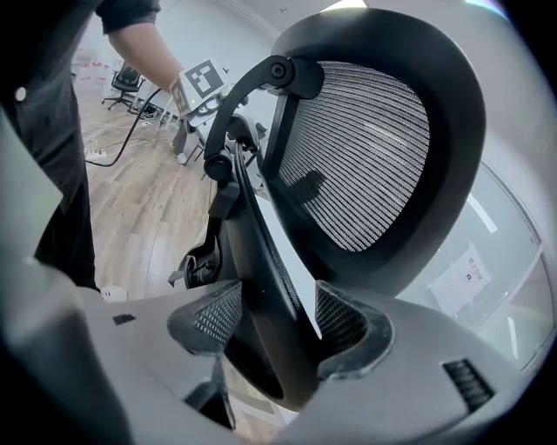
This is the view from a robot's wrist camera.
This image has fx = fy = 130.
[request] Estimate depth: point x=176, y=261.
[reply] 76.2 centimetres.
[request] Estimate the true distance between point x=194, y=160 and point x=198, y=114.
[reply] 183.6 centimetres.
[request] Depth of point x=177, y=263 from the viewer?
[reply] 76.3 centimetres.
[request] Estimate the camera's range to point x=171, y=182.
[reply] 109.8 centimetres.
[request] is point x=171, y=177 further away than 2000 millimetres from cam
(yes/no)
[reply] No.
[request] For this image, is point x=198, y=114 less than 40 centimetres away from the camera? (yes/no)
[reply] Yes.
